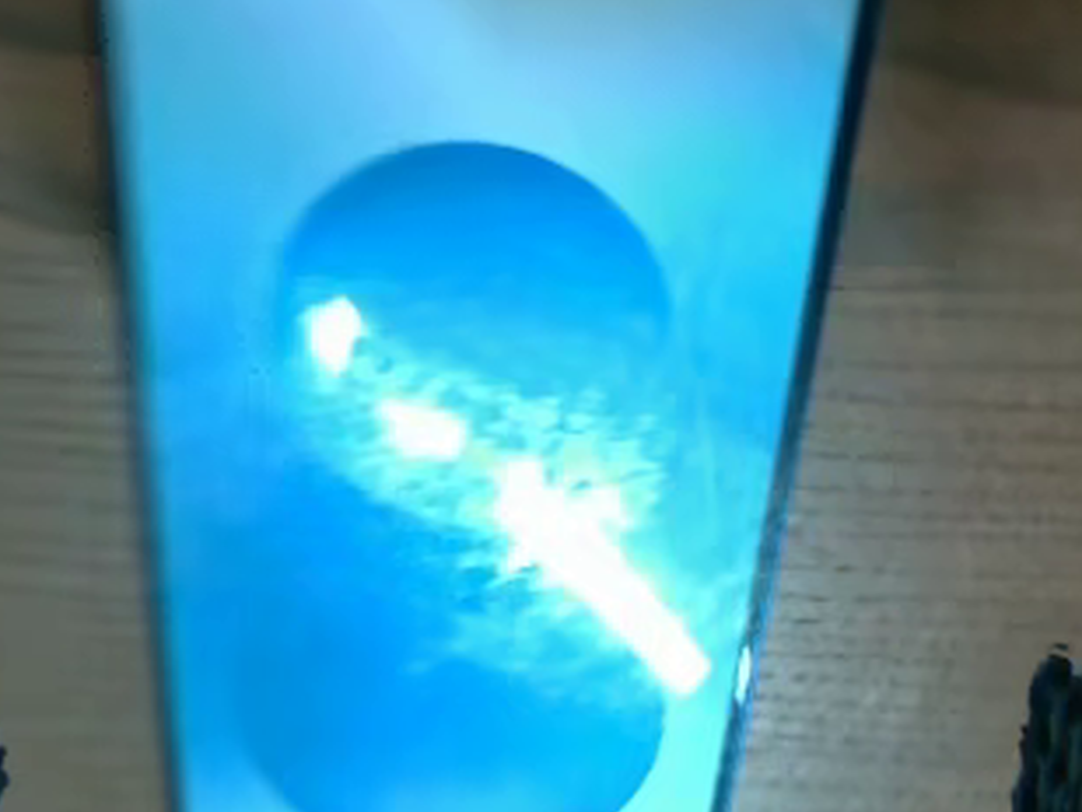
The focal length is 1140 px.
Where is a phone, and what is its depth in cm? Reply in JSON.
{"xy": [488, 61], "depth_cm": 10.7}
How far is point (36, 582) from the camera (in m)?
0.146
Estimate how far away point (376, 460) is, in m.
0.124
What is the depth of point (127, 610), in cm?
14.8
